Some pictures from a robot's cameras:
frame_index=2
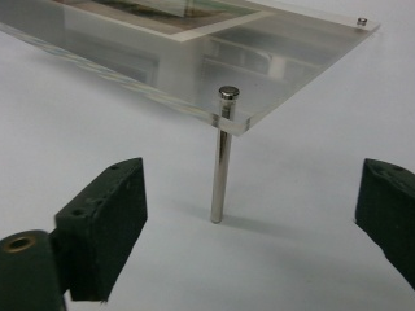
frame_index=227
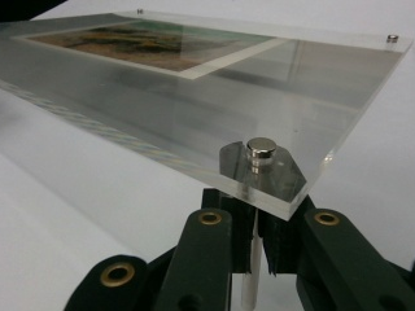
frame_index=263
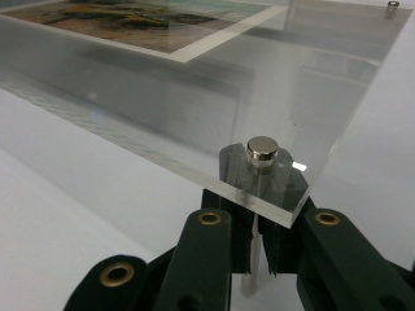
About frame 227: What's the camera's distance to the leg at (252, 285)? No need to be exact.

around 9 centimeters

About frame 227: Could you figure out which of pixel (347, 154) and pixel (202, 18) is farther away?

pixel (202, 18)

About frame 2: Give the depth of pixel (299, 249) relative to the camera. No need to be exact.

around 13 centimeters

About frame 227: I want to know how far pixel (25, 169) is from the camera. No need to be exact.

around 22 centimeters

